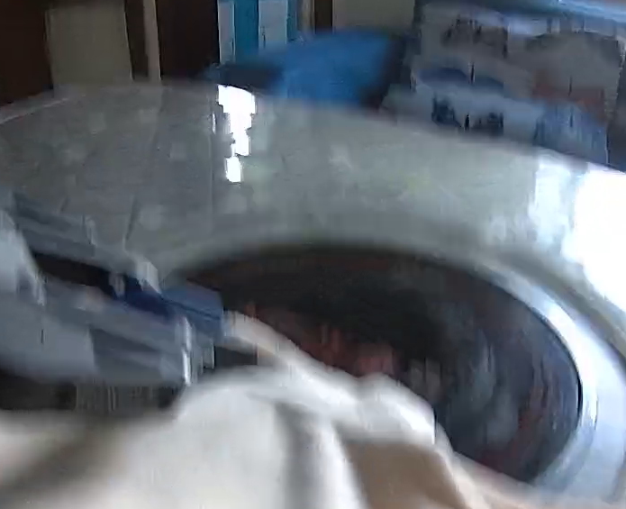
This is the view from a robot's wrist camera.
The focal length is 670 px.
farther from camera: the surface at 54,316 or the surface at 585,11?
It would be the surface at 585,11.
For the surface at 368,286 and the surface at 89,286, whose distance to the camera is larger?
The surface at 368,286 is further.
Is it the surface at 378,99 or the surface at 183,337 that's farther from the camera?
That would be the surface at 378,99.
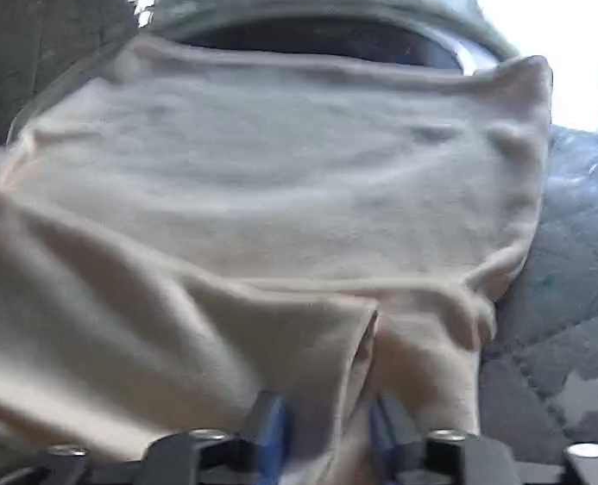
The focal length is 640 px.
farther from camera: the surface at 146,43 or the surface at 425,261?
It would be the surface at 146,43.
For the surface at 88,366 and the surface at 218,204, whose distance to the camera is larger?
The surface at 218,204 is further.
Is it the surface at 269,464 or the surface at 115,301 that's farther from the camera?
That would be the surface at 115,301.
